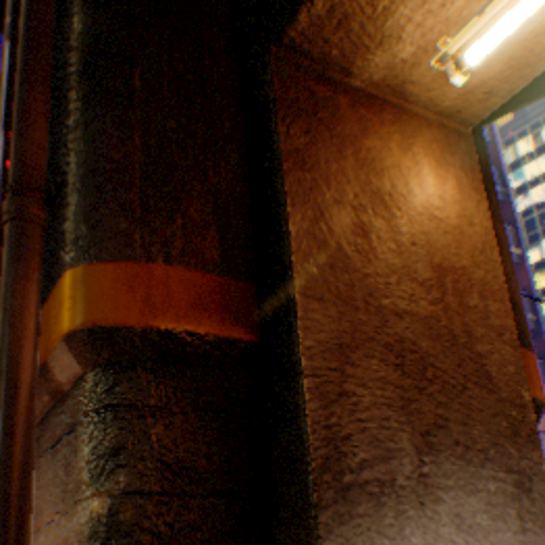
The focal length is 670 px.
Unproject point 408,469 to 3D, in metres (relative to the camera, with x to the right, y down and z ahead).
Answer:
(0.61, 0.90, 2.98)

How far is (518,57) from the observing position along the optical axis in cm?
412

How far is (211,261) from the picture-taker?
3.34 m

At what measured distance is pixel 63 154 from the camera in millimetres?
3618

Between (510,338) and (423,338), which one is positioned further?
(510,338)

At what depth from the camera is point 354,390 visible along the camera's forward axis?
3024mm

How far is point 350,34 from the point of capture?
3.84 metres

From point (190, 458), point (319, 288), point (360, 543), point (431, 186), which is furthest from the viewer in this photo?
point (431, 186)

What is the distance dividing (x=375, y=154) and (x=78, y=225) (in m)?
1.70

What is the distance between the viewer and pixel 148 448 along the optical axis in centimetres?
277

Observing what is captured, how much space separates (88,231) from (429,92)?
7.37ft

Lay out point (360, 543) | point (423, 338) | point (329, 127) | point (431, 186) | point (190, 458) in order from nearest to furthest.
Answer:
point (360, 543), point (190, 458), point (423, 338), point (329, 127), point (431, 186)

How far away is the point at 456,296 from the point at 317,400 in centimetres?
125

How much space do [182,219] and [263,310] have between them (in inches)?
23.9

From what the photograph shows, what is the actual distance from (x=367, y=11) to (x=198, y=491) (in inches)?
101

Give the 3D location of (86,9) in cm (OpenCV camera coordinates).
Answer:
(-106, -144, 393)

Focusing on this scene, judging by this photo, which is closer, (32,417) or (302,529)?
(302,529)

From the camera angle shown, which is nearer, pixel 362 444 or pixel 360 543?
pixel 360 543

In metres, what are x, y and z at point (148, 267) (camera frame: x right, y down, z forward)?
(-0.59, -0.01, 3.14)

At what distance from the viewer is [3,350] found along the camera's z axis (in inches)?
117

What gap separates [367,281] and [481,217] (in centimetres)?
119

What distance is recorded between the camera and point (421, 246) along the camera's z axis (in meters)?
3.78

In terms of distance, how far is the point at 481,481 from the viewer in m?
3.21
